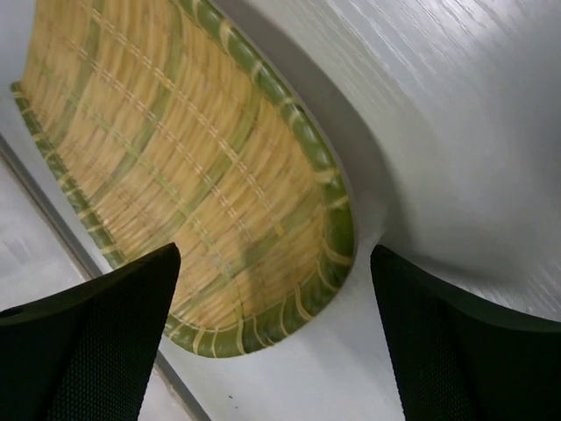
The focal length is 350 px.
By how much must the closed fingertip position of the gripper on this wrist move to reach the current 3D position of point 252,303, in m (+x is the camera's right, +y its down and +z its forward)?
(-0.012, 0.028, 0.023)

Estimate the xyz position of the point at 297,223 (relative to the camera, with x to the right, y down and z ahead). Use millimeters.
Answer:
(4, 6, 145)

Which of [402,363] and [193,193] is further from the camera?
[193,193]

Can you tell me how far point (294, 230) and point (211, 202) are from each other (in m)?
0.06

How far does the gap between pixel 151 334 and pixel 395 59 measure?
12.6 cm

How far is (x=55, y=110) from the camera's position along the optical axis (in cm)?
20.1

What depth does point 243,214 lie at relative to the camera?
0.566ft

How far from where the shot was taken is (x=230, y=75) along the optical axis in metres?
0.13

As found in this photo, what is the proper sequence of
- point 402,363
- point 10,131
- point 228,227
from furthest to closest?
point 10,131, point 228,227, point 402,363

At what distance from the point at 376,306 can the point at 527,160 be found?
0.09m

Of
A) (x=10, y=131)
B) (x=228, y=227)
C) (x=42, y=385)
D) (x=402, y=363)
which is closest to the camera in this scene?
(x=42, y=385)

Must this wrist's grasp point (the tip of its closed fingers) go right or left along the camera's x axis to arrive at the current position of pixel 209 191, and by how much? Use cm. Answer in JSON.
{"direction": "left", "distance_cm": 3.5}

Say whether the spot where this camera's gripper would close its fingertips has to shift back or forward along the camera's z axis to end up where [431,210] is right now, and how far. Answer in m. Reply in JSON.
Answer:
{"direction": "back", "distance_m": 0.023}

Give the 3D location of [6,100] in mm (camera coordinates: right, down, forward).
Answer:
(-230, -88, 278)

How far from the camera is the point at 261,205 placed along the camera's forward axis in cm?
16.2

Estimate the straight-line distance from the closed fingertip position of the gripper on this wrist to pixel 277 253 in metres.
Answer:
0.01

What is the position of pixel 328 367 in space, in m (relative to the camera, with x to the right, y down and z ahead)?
(0.022, 0.087, 0.187)

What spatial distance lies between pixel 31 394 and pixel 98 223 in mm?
160

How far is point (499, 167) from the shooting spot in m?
0.11

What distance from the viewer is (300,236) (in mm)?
144

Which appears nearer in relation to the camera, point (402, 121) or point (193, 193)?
point (402, 121)

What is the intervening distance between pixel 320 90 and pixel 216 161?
65mm

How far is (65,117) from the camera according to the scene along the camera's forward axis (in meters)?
0.20

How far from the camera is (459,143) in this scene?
113 millimetres

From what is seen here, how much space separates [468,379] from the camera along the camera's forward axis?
68mm

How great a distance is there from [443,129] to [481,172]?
19 millimetres

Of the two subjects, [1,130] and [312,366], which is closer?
[312,366]
